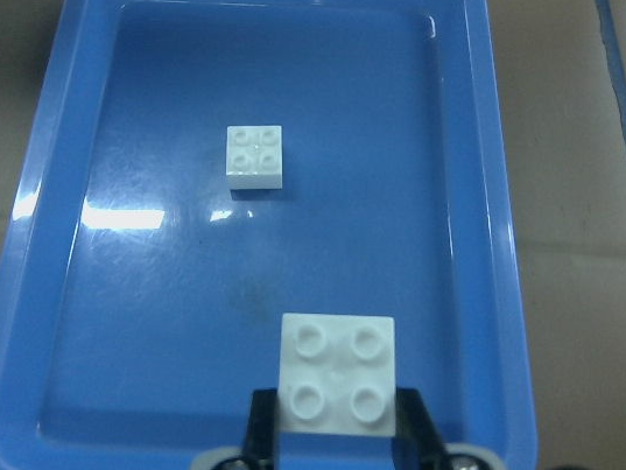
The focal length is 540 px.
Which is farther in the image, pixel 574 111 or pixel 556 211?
pixel 574 111

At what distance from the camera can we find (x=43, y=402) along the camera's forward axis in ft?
0.899

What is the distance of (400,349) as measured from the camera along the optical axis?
0.292 meters

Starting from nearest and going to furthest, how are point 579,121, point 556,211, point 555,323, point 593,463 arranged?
point 593,463, point 555,323, point 556,211, point 579,121

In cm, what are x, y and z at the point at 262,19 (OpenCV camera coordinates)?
(-3.4, -14.8, 36.8)

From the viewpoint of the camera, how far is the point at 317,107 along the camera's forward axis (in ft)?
1.131

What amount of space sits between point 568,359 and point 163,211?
23.9 cm

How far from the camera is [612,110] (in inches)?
13.98

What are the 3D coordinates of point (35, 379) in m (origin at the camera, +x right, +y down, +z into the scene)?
(-0.142, 0.074, 0.275)

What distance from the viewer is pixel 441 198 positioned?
325mm

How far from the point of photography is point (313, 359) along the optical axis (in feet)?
0.487

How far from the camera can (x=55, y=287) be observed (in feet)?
0.960

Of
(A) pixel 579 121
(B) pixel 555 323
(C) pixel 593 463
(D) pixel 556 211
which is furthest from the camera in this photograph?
(A) pixel 579 121

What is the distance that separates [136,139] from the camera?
1.087 ft

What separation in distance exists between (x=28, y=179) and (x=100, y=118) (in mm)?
68

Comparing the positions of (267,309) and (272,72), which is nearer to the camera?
(267,309)

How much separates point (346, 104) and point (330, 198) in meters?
0.068

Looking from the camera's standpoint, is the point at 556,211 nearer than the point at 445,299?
No

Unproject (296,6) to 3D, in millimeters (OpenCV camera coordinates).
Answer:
(-11, -158, 372)

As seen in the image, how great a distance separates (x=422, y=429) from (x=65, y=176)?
0.255 metres

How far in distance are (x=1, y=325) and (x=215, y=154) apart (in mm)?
149

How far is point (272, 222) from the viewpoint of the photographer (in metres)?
0.315

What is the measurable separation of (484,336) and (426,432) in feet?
0.515
